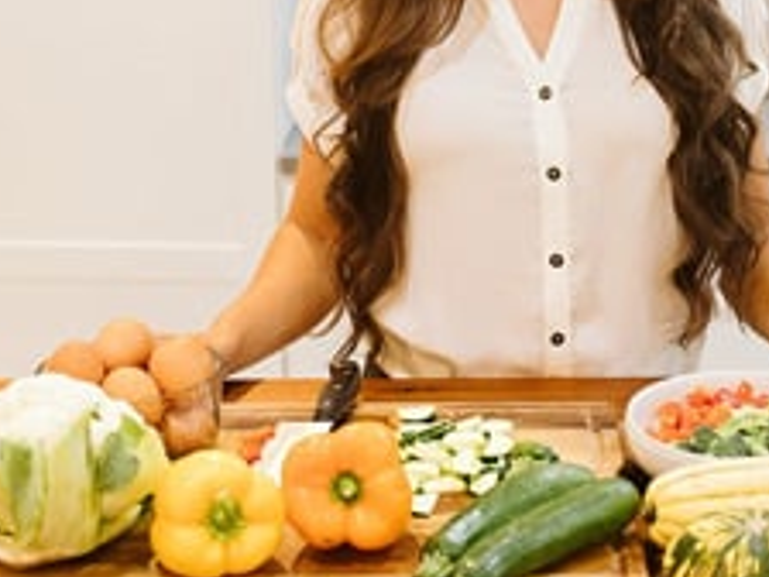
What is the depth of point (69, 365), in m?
1.54
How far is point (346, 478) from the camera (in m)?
1.42
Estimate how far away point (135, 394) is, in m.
1.54
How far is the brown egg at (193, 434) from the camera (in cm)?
158.6
